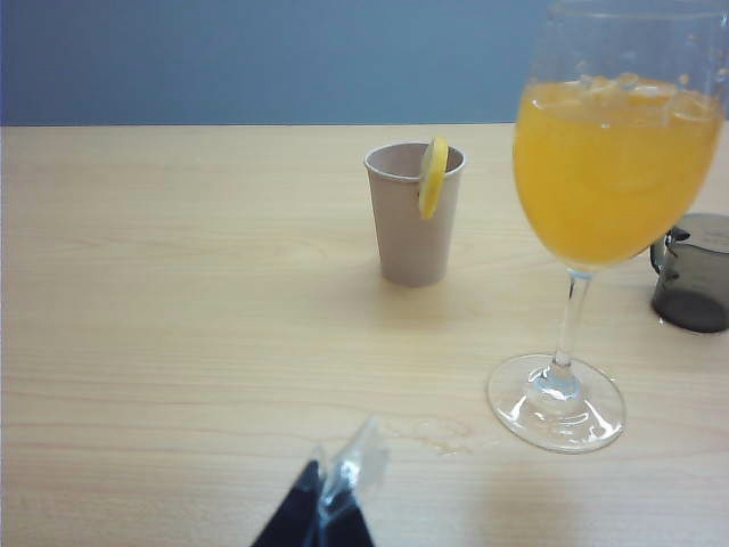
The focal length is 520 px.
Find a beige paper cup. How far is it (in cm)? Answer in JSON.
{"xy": [412, 217], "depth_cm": 35.4}
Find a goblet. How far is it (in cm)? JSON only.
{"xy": [604, 228], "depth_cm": 20.2}
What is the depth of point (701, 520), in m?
0.230
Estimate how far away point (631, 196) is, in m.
0.190
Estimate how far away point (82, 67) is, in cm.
75.2
